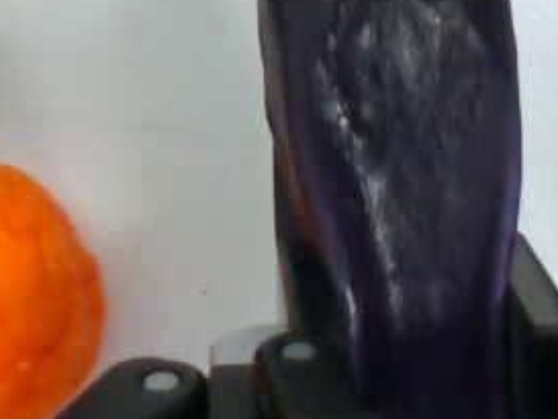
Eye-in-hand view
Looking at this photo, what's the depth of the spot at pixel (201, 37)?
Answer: The camera is 285 mm from the spot at pixel (201, 37).
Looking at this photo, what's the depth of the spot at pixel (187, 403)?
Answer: The camera is 144 mm from the spot at pixel (187, 403).
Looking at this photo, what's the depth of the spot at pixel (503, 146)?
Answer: The camera is 171 mm from the spot at pixel (503, 146).
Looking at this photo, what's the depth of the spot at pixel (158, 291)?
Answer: The camera is 279 mm from the spot at pixel (158, 291).
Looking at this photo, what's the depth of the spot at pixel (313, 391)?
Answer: The camera is 140 mm from the spot at pixel (313, 391).
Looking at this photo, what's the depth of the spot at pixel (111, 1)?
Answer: The camera is 284 mm from the spot at pixel (111, 1).
